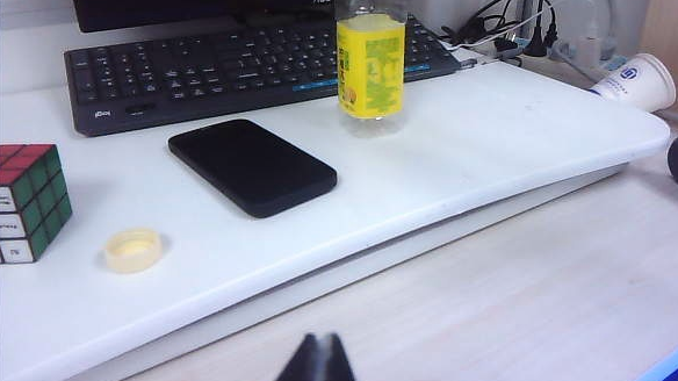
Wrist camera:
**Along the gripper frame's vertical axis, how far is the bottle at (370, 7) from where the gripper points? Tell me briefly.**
Go 4.2 centimetres down.

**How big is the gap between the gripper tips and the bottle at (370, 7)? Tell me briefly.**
That's about 39.2 centimetres.

